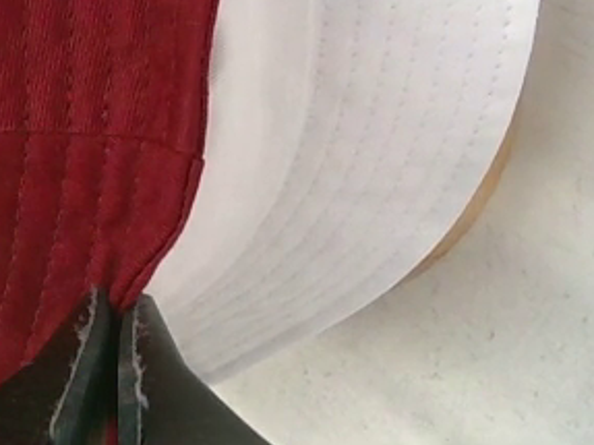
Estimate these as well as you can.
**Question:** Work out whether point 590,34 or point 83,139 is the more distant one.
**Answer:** point 590,34

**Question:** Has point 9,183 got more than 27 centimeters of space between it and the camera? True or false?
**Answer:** false

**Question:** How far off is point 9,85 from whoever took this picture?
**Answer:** approximately 15.1 centimeters

